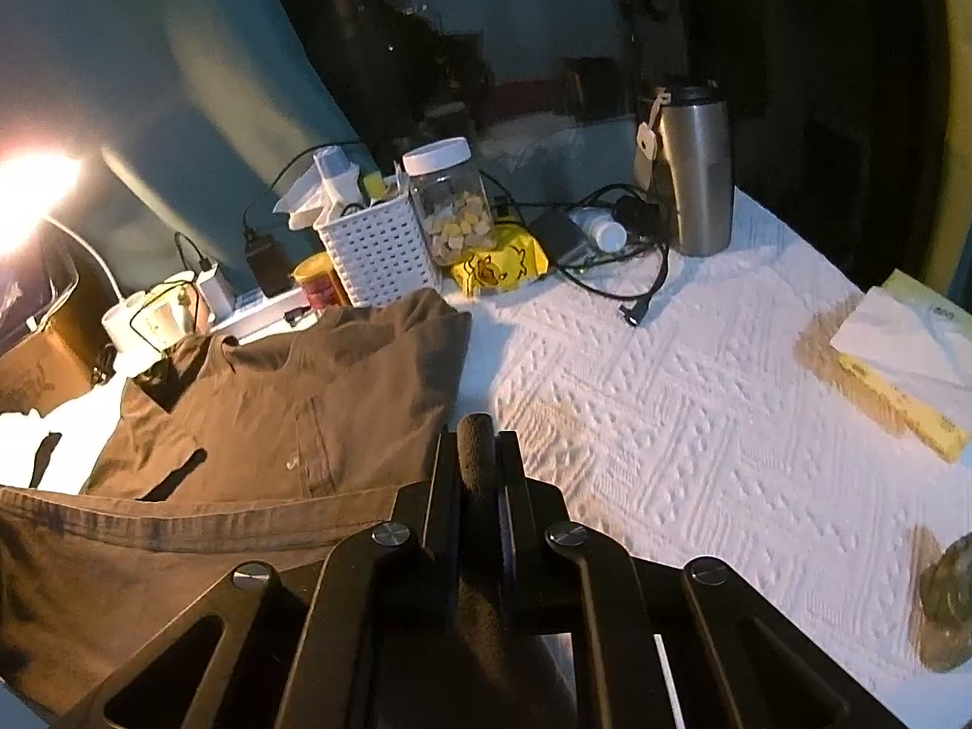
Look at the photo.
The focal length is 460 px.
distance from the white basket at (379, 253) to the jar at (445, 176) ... 10.0cm
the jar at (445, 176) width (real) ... 6.6cm
